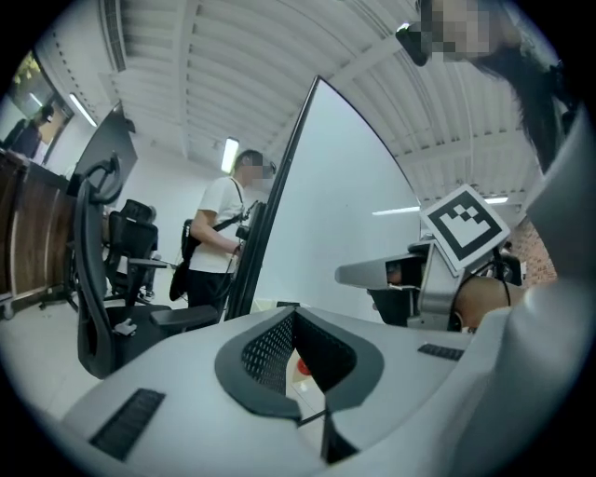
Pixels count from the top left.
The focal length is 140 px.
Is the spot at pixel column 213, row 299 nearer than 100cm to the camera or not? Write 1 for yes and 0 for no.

1

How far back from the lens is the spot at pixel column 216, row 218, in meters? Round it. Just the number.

0.74

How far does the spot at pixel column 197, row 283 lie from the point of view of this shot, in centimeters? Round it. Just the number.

68

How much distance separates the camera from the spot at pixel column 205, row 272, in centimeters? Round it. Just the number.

70

